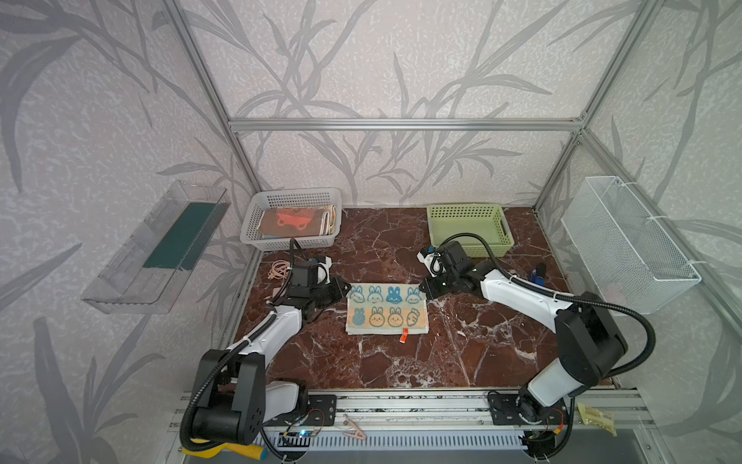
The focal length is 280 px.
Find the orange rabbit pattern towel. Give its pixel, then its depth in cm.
(329, 222), 110.3 cm
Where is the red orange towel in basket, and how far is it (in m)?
(285, 222), 1.108 m
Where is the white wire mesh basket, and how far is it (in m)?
(647, 275), 0.617 m
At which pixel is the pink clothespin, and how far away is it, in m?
(358, 434), 0.715 m
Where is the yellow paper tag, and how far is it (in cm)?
(587, 415), 74.1 cm
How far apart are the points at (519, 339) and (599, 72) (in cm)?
85.3
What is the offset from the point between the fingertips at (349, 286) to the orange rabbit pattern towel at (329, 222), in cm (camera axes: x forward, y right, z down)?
20.2, -10.9, -20.8
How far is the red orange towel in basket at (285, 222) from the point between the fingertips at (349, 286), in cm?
40.6
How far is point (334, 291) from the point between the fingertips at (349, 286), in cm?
10.4
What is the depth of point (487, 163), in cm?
112.8
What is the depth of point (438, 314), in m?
0.935
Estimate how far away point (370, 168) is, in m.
1.145
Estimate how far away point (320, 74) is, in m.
0.870
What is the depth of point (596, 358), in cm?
45.7
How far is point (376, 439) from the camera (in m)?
0.721
